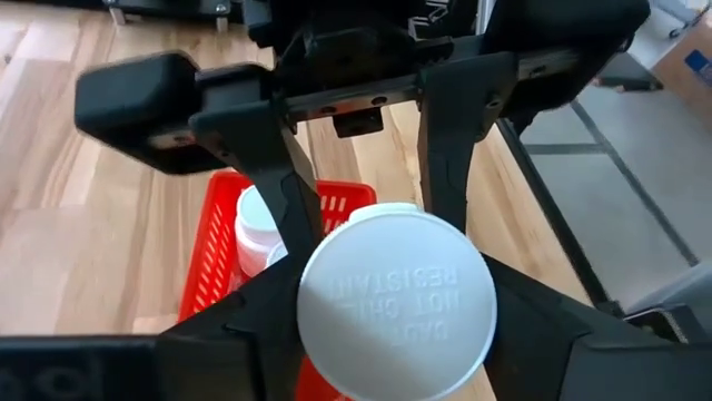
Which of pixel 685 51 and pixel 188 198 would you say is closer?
pixel 188 198

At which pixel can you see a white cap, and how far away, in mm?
(396, 295), 79 mm

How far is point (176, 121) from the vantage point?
13.0 centimetres

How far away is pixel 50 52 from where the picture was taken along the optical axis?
344mm

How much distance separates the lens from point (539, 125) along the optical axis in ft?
6.32

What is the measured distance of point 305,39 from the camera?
0.397 feet

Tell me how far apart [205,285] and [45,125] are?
0.23m

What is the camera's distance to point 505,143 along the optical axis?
41.1 centimetres

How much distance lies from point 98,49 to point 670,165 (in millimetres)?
2563

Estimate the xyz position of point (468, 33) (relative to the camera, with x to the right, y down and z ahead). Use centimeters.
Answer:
(15.4, -23.7, 50.0)

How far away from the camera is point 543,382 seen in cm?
6.7

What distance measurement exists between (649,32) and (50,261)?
344.0cm

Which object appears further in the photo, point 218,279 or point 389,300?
point 218,279

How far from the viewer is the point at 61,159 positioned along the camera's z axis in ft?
0.93

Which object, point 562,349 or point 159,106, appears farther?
point 159,106

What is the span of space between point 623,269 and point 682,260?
35.4 centimetres

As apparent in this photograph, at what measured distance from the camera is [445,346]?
0.258 ft

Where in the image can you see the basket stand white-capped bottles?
(256, 223)

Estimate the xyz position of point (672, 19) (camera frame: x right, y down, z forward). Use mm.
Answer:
(2099, -1230, 2388)
